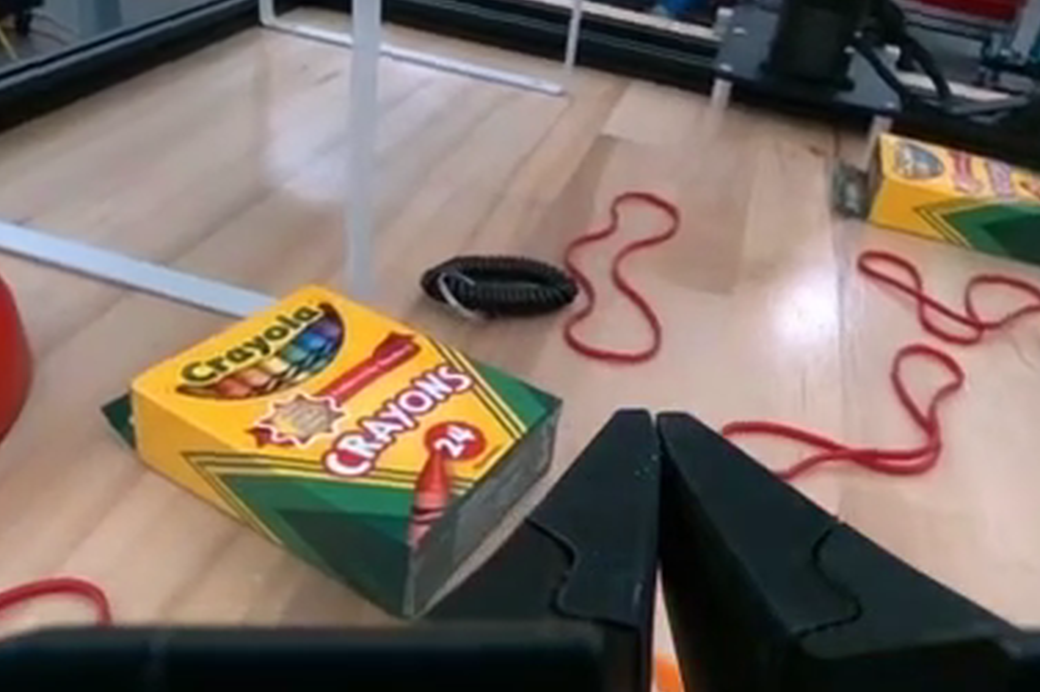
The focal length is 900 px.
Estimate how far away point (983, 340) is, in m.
0.39
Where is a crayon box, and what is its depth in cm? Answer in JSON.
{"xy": [357, 442], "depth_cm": 23.2}
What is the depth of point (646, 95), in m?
0.59
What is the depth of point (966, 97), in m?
0.63
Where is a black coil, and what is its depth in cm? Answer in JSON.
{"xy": [492, 285], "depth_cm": 34.4}
